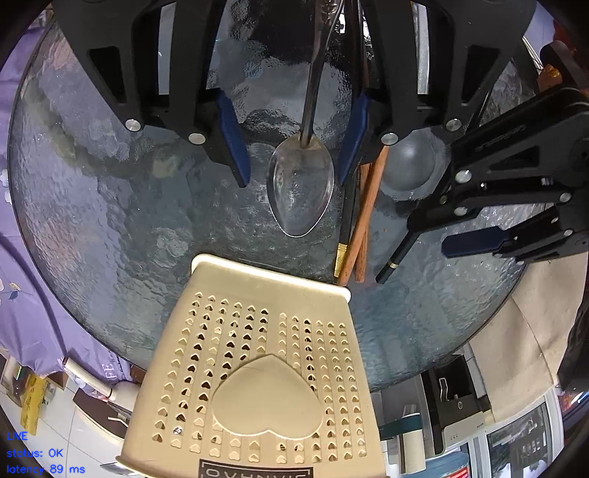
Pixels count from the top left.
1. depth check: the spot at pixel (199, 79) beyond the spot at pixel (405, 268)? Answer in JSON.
{"estimate": false}
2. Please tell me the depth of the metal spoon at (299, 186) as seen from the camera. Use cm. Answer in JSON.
{"estimate_cm": 11.7}
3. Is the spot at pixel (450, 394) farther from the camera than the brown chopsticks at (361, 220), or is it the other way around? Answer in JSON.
{"estimate": "spot at pixel (450, 394)"}
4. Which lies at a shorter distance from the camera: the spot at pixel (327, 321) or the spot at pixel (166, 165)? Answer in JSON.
{"estimate": "spot at pixel (166, 165)"}
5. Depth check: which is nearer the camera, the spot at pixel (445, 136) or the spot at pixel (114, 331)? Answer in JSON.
{"estimate": "spot at pixel (445, 136)"}
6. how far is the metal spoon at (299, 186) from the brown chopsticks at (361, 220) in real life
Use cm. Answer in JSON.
{"estimate_cm": 4.4}
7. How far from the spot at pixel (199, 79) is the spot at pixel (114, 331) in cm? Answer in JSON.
{"estimate_cm": 41.6}
